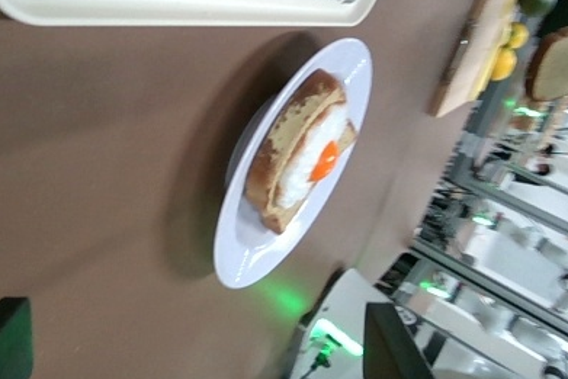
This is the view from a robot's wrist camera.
L/R of the plate @ (250,250) w.r.t. gripper: right
the fried egg side-to-side offset (cm; positive means left): -6.7
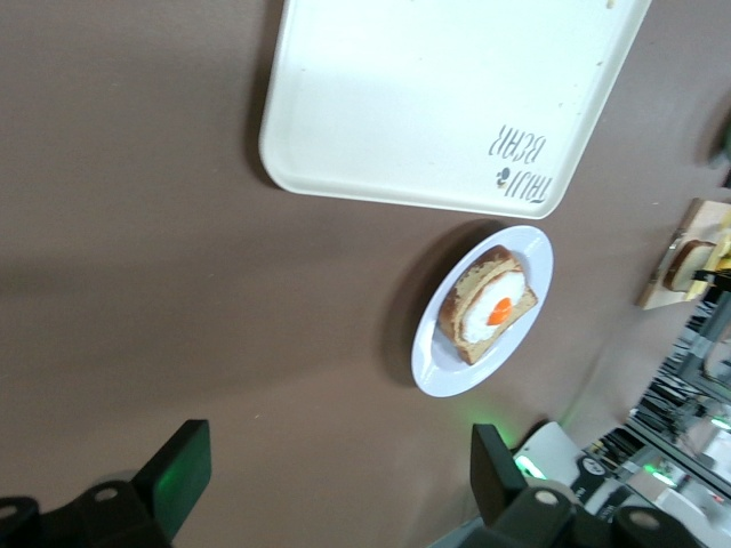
L/R of the fried egg w.r.t. gripper: right
the plate @ (442,376) side-to-side offset (cm; positive means left): -9.4
